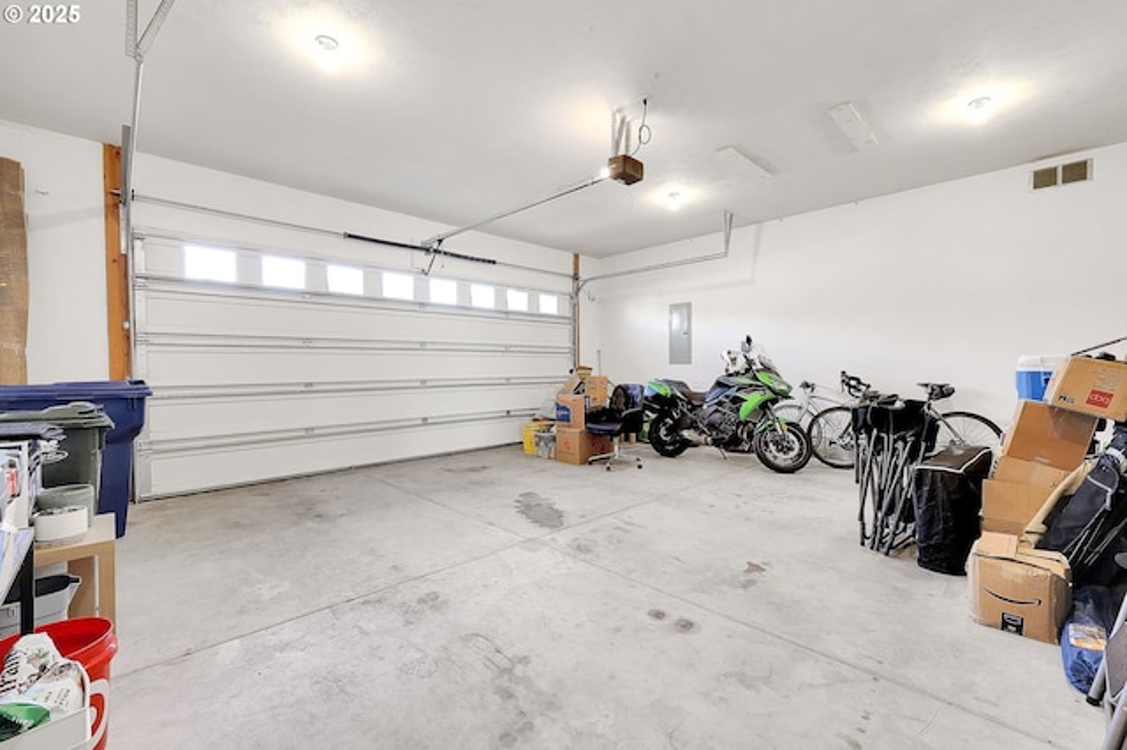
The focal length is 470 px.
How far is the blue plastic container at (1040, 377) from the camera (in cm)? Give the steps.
Edge pixels: (1017, 362), (1062, 362)
Physical size ≈ 26.7 cm
Size in the image = 1062 − 1017 = 45 px
Distance from the camera = focal length × physical size / size in the image = 470 × 26.7 / 45 = 278.9 cm
